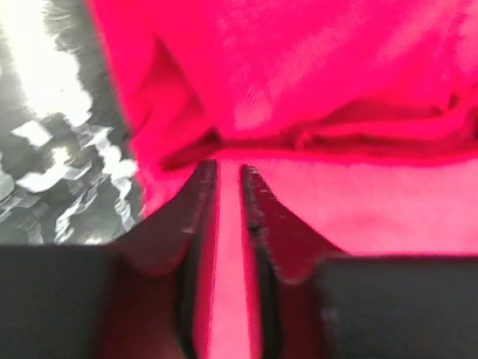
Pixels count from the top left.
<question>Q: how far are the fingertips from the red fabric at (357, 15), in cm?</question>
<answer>~7.1 cm</answer>
